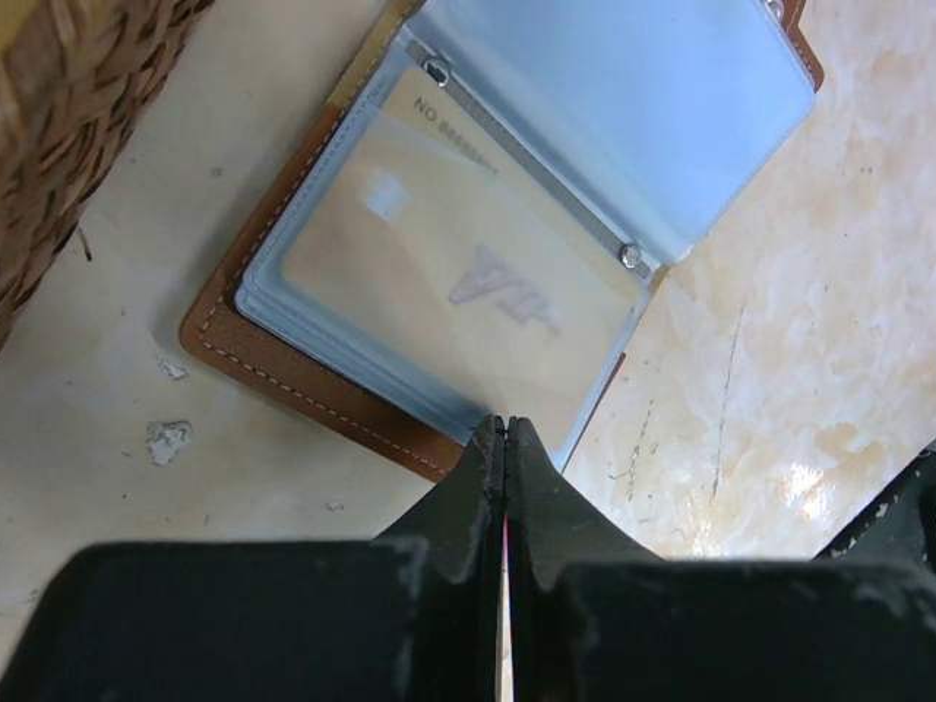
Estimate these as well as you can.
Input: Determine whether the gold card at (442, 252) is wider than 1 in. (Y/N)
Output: Y
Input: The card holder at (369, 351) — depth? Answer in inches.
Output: 5.3
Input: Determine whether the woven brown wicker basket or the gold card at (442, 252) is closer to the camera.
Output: woven brown wicker basket
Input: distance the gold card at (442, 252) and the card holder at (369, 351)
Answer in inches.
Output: 1.1
